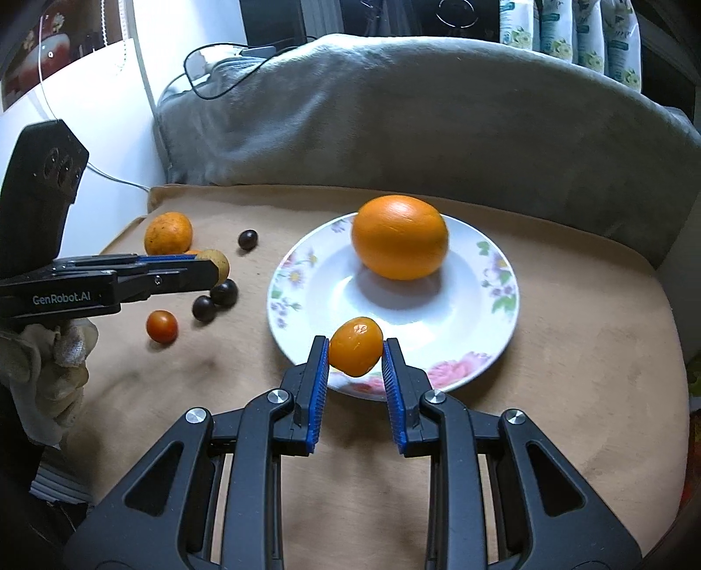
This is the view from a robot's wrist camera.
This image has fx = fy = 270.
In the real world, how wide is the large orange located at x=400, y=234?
7 cm.

